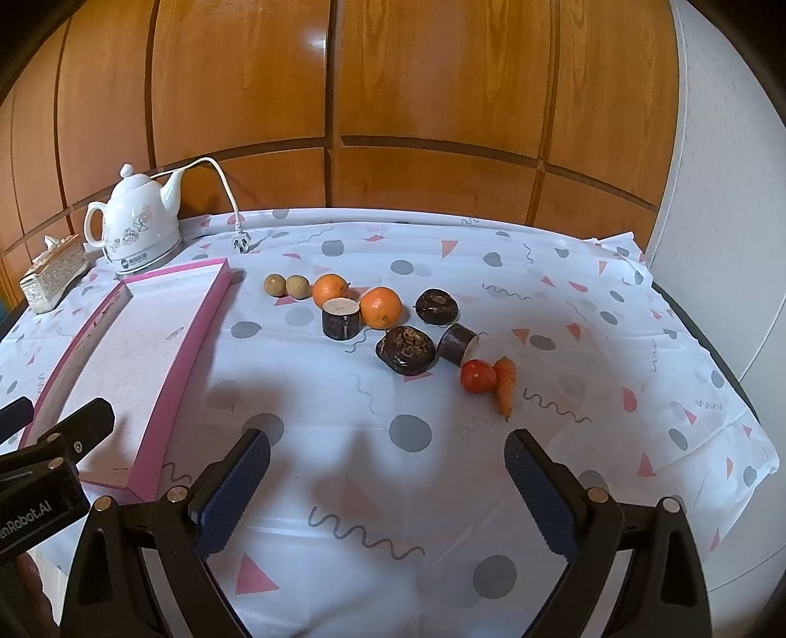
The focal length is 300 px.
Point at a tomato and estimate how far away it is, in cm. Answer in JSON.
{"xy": [479, 375], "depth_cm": 23.1}
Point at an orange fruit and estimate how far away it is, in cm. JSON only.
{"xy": [380, 304], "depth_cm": 27.8}
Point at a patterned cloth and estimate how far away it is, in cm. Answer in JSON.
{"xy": [388, 519], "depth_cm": 15.5}
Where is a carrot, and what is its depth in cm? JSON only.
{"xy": [506, 368], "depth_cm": 23.9}
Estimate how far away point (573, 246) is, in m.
0.514
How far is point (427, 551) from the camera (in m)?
0.140
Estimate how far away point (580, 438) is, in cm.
20.1
